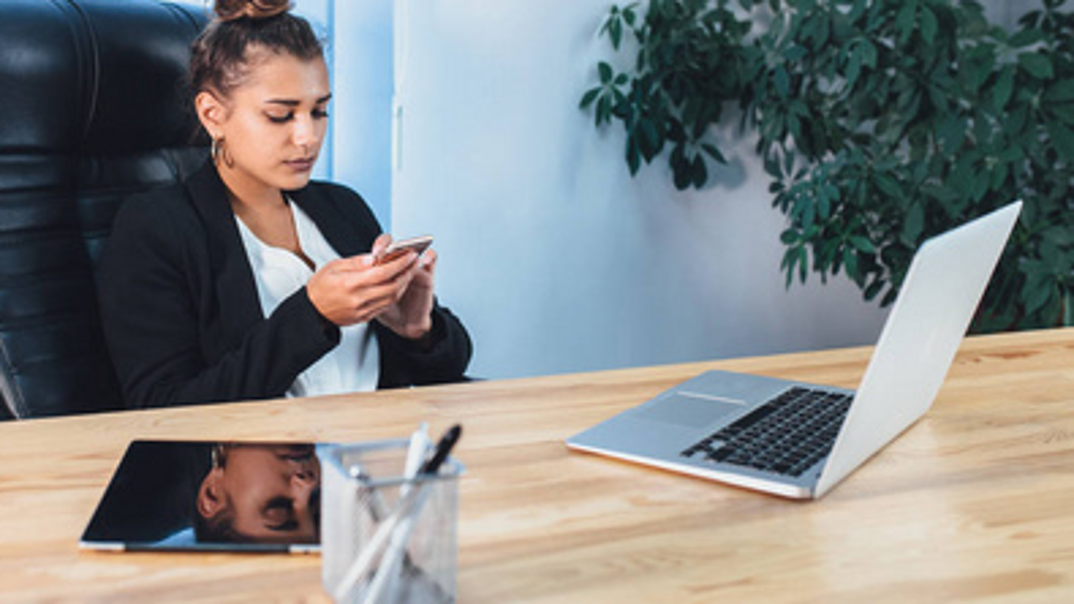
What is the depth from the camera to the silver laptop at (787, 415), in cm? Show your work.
Opposite edges: (573, 450), (1021, 204)
Physical span across the view ≈ 45.0 cm
Span in the image = √((1021 - 573)² + (450 - 204)²) = 511 px
Focal length ≈ 1240 px
Depth = focal length × physical span / span in the image = 1240 × 45.0 / 511 = 109.2 cm
